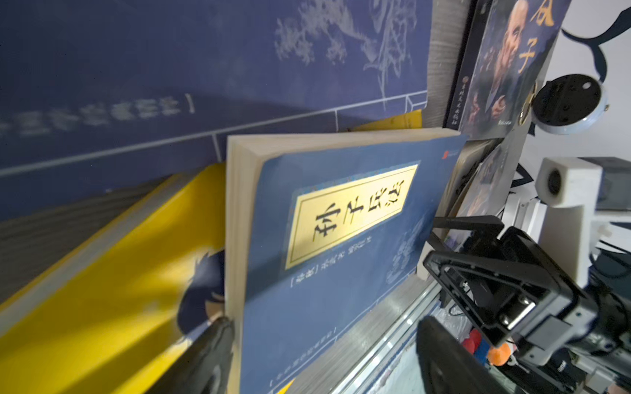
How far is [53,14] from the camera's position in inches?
2.03

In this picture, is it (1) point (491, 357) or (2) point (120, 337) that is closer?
(2) point (120, 337)

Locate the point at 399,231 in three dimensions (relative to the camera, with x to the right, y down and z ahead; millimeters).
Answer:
(57, 21, 166)

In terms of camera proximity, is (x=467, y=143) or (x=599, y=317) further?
(x=467, y=143)

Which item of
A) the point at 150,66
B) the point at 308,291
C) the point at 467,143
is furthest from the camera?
the point at 467,143

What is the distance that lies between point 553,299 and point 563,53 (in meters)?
0.600

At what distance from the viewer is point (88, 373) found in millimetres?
77

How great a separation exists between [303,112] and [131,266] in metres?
0.072

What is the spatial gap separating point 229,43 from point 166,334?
9.5 centimetres

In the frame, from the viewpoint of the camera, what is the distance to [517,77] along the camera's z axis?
0.256 meters

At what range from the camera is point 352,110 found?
0.352 ft

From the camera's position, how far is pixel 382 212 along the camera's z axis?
5.26 inches

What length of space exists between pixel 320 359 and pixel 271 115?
0.647 feet

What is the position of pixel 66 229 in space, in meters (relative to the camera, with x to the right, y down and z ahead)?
(-0.076, 0.009, 0.079)

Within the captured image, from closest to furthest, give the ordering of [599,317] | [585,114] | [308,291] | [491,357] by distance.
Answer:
[308,291]
[599,317]
[585,114]
[491,357]

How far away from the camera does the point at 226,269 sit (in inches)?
3.52

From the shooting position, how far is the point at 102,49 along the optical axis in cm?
5.7

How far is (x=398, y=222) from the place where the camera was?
0.158 m

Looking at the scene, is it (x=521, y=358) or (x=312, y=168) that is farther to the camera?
(x=521, y=358)

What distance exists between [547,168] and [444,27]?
0.136m

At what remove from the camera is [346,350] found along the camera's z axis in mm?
238

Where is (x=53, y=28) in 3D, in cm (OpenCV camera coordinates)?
(-5.4, -3.3, 5.2)
